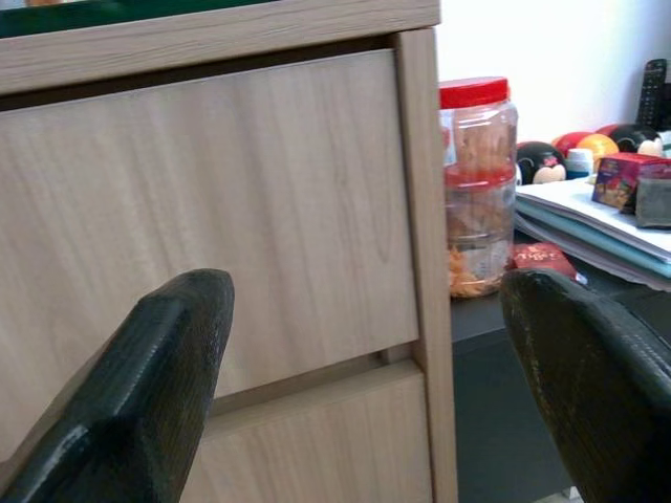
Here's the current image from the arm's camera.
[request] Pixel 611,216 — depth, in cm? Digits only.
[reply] 57.8
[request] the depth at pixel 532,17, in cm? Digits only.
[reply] 80.8
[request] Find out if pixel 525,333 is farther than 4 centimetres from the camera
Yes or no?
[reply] yes
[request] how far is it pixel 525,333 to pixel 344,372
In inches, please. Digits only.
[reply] 6.9
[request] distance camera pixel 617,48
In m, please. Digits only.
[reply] 0.880
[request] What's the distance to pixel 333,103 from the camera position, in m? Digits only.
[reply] 0.186
